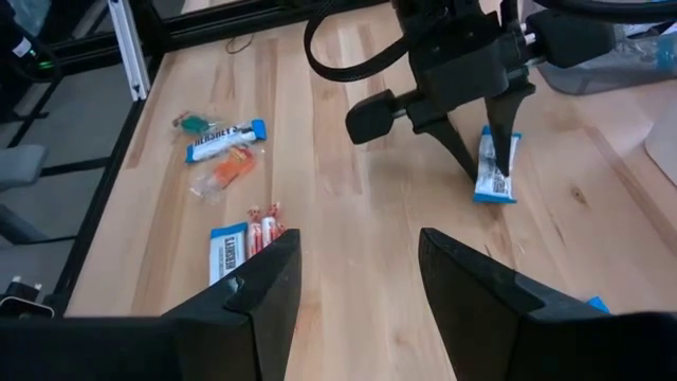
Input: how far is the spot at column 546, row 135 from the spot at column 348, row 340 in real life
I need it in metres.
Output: 0.251 m
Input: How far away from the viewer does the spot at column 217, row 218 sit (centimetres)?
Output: 32.8 cm
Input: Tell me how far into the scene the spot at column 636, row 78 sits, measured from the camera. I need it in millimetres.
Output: 320 mm
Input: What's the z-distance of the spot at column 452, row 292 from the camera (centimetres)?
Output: 8.4 cm
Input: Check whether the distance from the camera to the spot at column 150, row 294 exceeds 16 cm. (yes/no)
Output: yes
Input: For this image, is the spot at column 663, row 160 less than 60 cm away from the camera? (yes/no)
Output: yes
